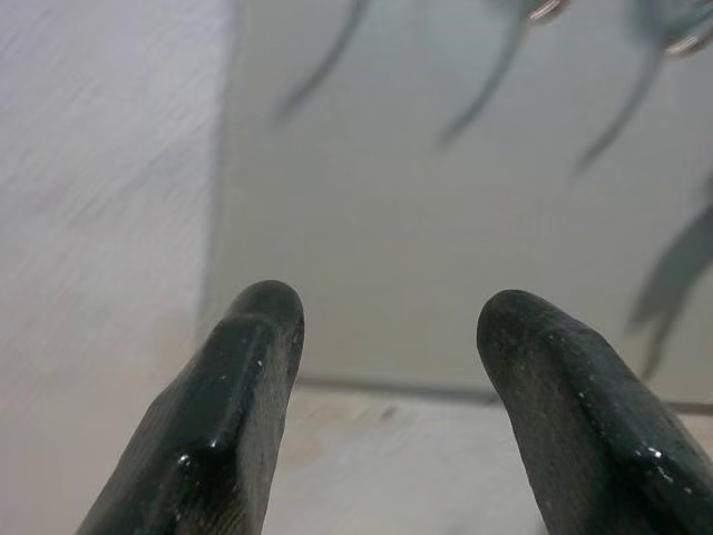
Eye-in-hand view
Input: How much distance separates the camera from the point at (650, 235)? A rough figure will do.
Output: ~204 mm
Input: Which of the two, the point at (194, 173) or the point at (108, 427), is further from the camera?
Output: the point at (108, 427)
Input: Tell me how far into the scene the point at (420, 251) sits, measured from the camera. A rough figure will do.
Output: ~191 mm
